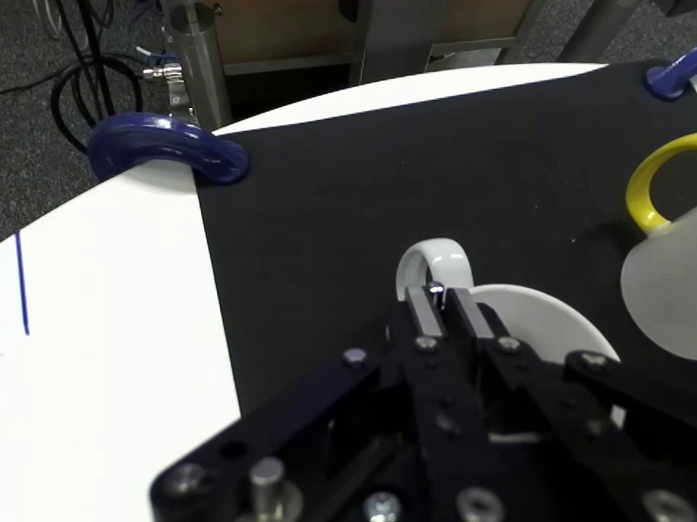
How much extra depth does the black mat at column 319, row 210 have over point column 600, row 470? 23.4 centimeters
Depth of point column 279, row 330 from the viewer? 28.0 centimeters
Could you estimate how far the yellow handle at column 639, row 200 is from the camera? 31.1 centimeters
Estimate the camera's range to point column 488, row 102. 35.6 centimeters
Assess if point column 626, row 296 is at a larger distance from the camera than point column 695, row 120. no
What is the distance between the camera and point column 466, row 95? 35.7 centimeters
